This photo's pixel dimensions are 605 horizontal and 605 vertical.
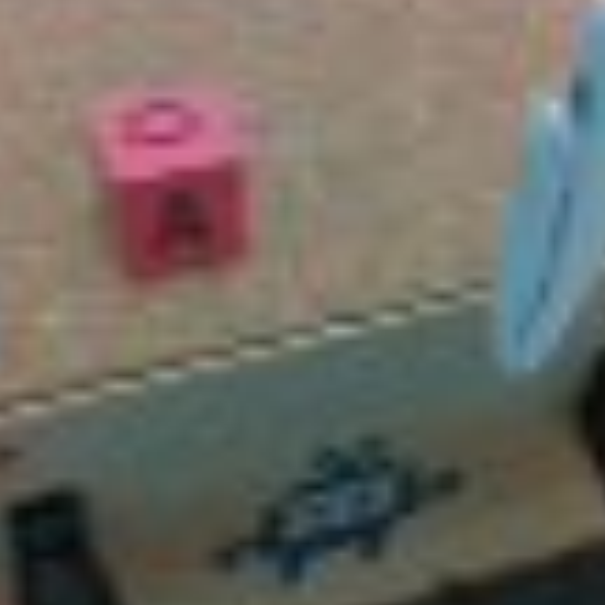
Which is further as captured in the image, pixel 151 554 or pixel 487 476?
pixel 487 476

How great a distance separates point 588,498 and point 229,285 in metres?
0.197

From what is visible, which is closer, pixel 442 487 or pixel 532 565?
pixel 532 565

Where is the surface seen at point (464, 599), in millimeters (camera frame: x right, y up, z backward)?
(46, -85, -339)

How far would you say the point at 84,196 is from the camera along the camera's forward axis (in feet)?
1.121

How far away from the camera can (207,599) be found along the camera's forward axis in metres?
0.410

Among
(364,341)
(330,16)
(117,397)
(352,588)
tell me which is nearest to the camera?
(117,397)

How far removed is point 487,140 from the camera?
37.0 centimetres

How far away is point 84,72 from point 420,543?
0.206 m

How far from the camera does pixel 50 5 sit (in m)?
0.402

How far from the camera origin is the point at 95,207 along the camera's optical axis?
1.111 feet

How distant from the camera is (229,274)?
0.325m

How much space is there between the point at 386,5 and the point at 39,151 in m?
0.138

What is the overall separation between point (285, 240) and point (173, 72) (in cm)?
8.3

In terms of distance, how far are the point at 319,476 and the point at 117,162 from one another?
130 millimetres

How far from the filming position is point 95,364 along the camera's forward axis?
30.1cm

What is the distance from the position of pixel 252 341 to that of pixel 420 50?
139 millimetres

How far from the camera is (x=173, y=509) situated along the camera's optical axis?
1.174ft

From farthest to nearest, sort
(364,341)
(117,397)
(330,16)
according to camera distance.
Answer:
1. (330,16)
2. (364,341)
3. (117,397)

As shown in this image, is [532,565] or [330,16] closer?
[532,565]

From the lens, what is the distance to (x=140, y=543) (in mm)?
366

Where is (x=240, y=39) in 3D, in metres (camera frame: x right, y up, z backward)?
(-0.021, 0.089, -0.397)

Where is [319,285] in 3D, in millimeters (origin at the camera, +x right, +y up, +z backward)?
(5, 5, -325)
